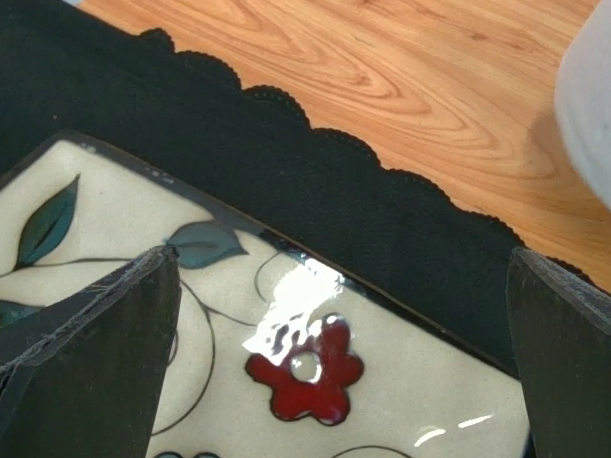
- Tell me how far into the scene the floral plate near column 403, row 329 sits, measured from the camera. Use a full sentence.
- The camera is separated from the floral plate near column 403, row 329 by 0.232 m.
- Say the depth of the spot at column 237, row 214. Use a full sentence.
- The range from the camera to the spot at column 237, row 214 is 0.244 m.
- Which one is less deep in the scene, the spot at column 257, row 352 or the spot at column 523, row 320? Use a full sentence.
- Between the spot at column 257, row 352 and the spot at column 523, row 320, the one that comes first in depth is the spot at column 523, row 320.
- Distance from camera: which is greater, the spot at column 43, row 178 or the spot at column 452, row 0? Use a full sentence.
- Of the pair the spot at column 43, row 178 and the spot at column 452, row 0, the one farther out is the spot at column 452, row 0.
